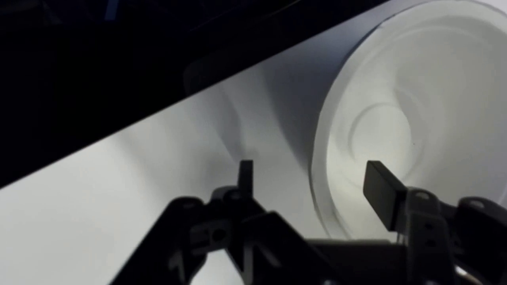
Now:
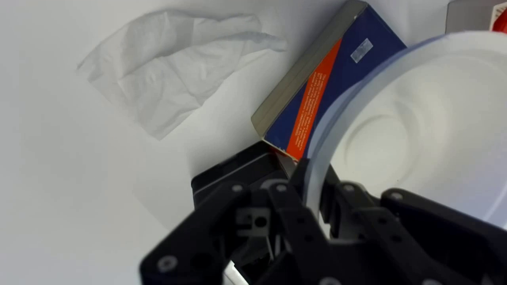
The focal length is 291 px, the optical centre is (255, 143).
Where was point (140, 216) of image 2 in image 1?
out of view
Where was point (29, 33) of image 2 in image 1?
out of view
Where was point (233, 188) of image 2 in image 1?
on the gripper
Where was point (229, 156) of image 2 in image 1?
out of view
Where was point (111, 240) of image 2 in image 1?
out of view
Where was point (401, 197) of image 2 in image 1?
on the gripper
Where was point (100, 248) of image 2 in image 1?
out of view
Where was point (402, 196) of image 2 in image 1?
on the gripper
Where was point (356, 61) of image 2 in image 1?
out of view
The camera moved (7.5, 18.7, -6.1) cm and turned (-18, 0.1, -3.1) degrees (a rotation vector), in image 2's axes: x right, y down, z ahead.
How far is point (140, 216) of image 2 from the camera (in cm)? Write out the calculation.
In image 1: out of view, so can't triangulate
Depth by eye ≈ 42.3 cm
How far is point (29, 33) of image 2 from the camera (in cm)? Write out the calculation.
In image 1: out of view, so can't triangulate
Depth by eye ≈ 29.3 cm
